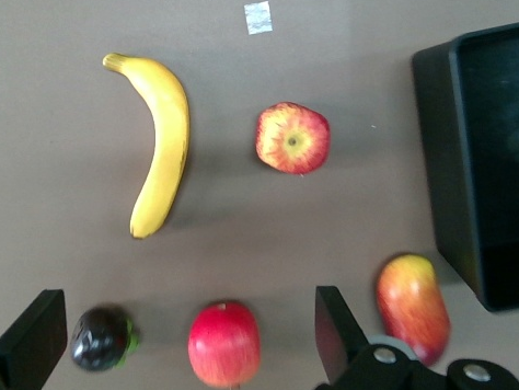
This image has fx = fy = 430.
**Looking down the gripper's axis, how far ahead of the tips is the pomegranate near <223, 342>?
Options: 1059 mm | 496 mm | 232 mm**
232 mm

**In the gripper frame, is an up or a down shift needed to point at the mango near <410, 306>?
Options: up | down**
down

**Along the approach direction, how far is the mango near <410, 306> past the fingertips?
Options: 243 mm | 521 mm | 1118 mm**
243 mm

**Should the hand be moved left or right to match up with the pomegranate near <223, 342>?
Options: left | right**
right

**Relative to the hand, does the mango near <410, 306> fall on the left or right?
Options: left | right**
right

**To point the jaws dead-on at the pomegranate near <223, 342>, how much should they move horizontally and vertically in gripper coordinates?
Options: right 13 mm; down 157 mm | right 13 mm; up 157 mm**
right 13 mm; down 157 mm

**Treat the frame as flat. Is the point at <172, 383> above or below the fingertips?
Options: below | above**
below

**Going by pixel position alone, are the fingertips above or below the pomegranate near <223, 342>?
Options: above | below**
above

